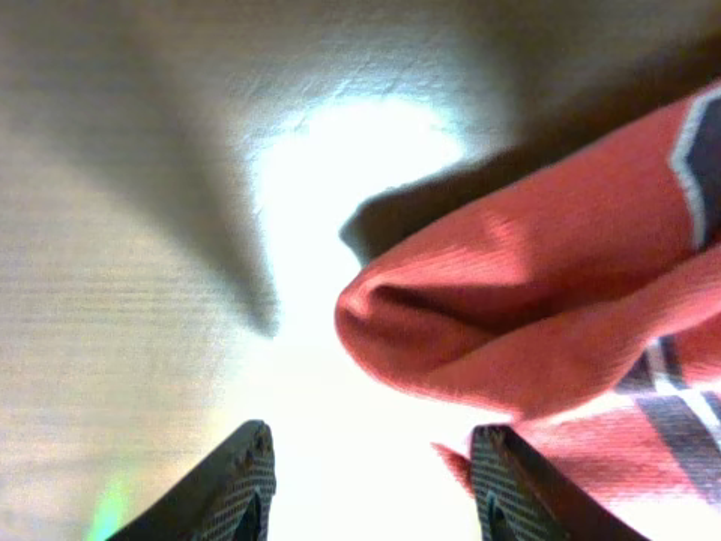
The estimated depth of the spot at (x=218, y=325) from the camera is 10.3cm.
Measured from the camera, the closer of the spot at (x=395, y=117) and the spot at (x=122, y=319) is the spot at (x=395, y=117).
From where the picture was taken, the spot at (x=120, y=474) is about 15.7cm away.
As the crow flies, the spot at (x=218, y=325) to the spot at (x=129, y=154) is 4.2cm.
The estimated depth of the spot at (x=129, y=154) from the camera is 7.3cm.
